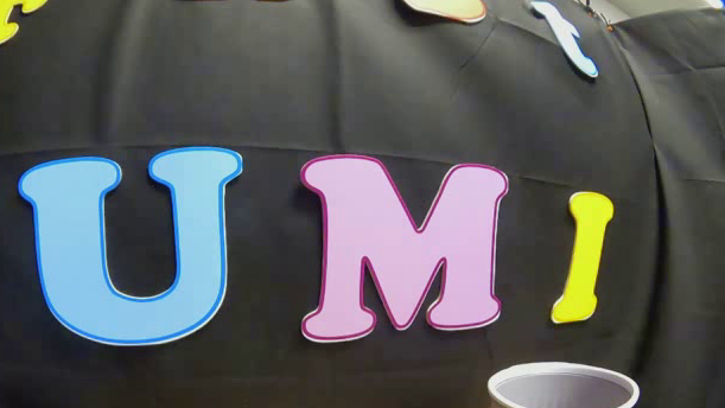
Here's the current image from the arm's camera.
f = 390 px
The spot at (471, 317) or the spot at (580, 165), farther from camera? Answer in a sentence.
In terms of distance to the camera, between the spot at (471, 317) and the spot at (580, 165) the larger belongs to the spot at (580, 165).
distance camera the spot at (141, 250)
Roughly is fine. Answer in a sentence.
Looking through the camera, the spot at (141, 250) is about 44 centimeters away.
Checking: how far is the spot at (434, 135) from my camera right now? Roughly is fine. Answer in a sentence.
From where the picture was taken, the spot at (434, 135) is about 62 centimeters away.
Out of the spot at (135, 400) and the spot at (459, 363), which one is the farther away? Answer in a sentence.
Seen from the camera, of the spot at (135, 400) and the spot at (459, 363) the further one is the spot at (459, 363).
